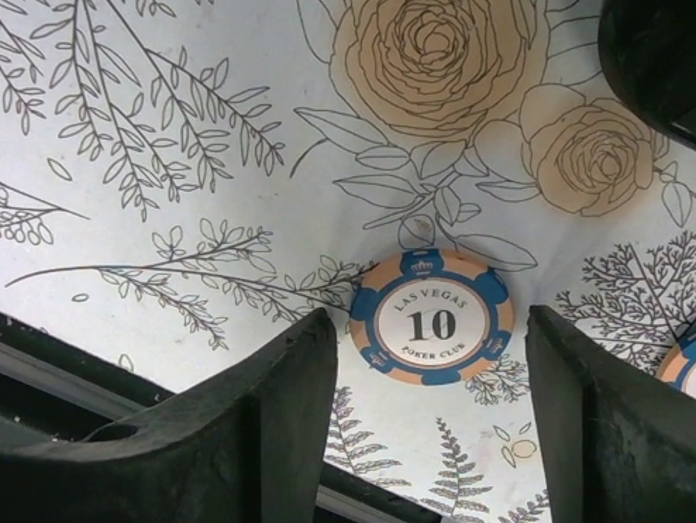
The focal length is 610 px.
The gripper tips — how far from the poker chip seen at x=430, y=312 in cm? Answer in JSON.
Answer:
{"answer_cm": 0.4}
